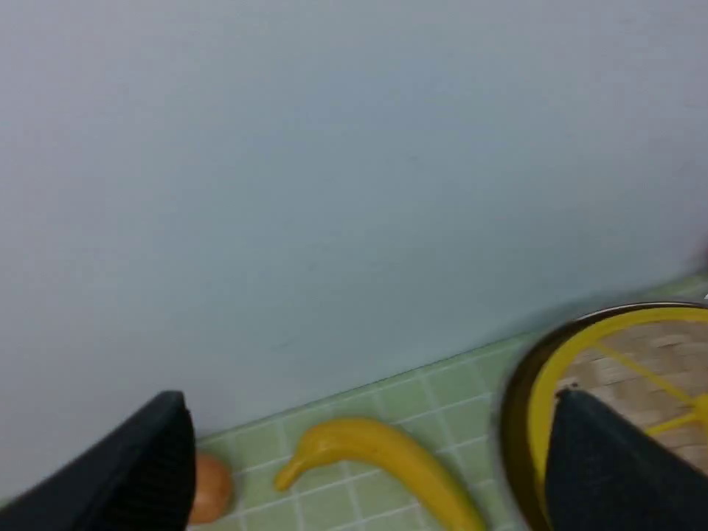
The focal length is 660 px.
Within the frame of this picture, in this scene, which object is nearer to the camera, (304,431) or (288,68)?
(288,68)

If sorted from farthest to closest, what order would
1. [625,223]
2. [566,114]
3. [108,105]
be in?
[625,223], [566,114], [108,105]

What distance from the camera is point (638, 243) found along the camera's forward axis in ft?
1.864

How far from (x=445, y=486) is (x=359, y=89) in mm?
289

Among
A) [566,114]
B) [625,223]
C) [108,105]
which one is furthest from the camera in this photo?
[625,223]

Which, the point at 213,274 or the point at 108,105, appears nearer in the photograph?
the point at 108,105

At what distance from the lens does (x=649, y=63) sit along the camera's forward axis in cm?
43.9

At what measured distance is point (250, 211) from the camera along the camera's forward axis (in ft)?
1.383

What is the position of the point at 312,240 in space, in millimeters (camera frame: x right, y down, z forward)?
(-28, -17, 454)

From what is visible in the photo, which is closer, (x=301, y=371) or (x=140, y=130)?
(x=140, y=130)

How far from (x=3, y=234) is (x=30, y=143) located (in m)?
0.066

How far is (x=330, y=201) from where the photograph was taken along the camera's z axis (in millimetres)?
435

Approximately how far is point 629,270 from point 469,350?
0.157 metres

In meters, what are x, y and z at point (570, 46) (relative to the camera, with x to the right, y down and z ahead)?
(0.132, -0.133, 0.409)

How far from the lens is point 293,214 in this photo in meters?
0.434

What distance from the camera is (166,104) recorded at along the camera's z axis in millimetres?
358

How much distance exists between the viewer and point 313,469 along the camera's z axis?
1.807 feet

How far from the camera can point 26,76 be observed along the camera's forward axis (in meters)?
0.329

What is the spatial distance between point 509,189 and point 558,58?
0.329 ft

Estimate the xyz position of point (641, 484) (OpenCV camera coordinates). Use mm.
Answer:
(37, 28, 85)

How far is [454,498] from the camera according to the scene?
0.479 m

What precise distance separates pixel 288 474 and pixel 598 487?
0.475 meters

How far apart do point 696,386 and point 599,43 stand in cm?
24.5
